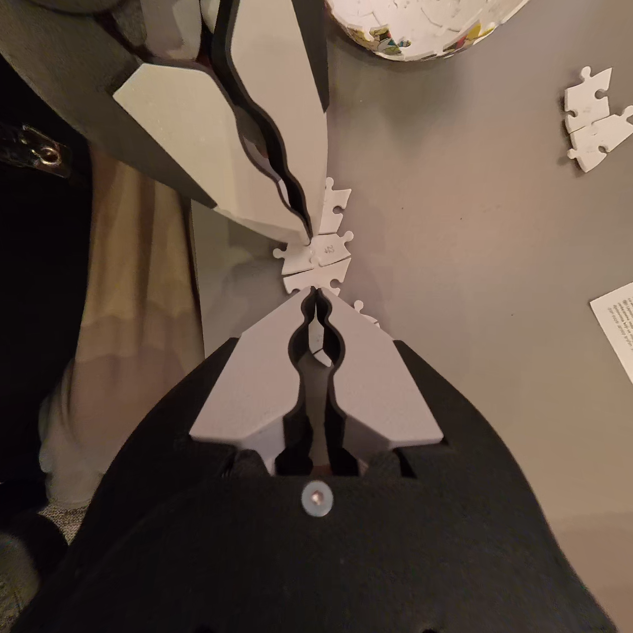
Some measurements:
Where along the depth axis is the surface at (x=238, y=25), counting from the camera? Round it. -> 3in
What's the camera depth reading for the table at (x=462, y=239)? Round it. -> 6in
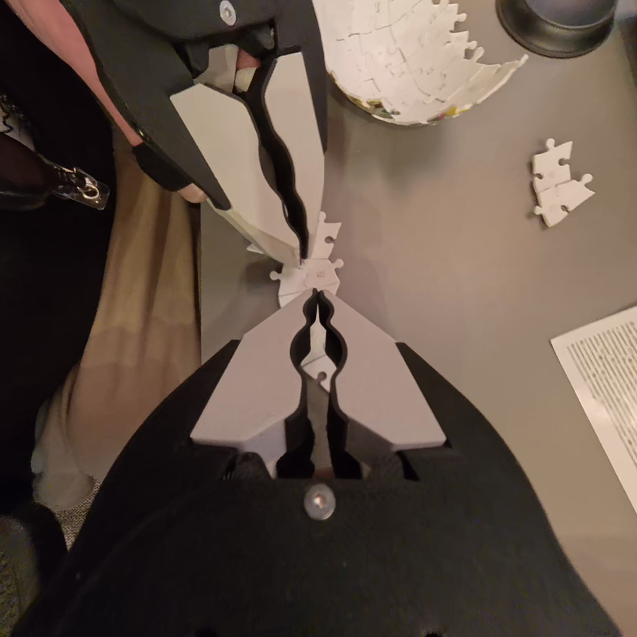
Where along the depth axis is the grey table at (x=448, y=261), counting from the camera? Round it. -> 7in
What's the camera depth reading for the half-built puzzle ball at (x=406, y=62)? Round it. -> 8in
